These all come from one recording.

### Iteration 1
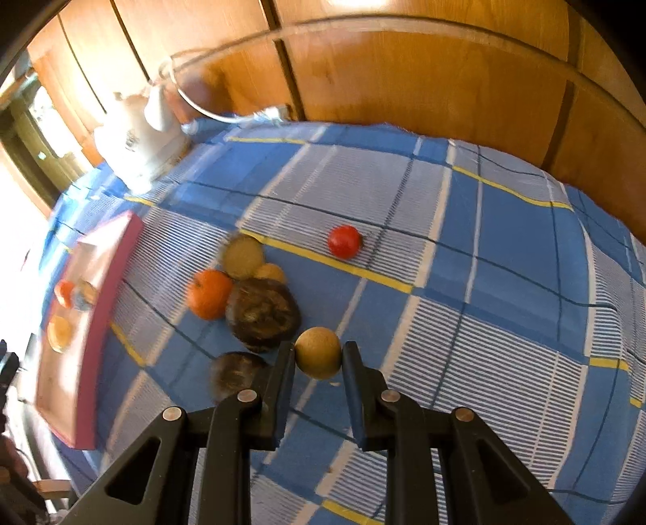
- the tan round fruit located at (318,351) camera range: 110 millimetres
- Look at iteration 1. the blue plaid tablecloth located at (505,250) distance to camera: 165 millimetres

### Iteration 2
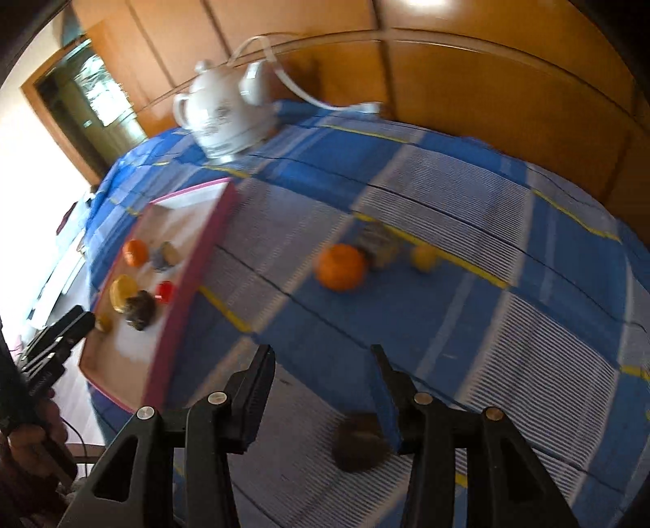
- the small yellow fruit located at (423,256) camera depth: 193 millimetres
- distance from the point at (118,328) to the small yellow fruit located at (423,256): 377 millimetres
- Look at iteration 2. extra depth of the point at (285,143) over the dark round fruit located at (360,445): 237 millimetres
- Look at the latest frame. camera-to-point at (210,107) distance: 296 millimetres
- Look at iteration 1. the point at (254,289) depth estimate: 155 millimetres
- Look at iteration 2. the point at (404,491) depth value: 121 millimetres
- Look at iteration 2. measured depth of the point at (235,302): 230 millimetres
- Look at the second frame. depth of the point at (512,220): 200 millimetres
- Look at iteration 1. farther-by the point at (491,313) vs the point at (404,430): 85 millimetres
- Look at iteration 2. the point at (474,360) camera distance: 157 millimetres
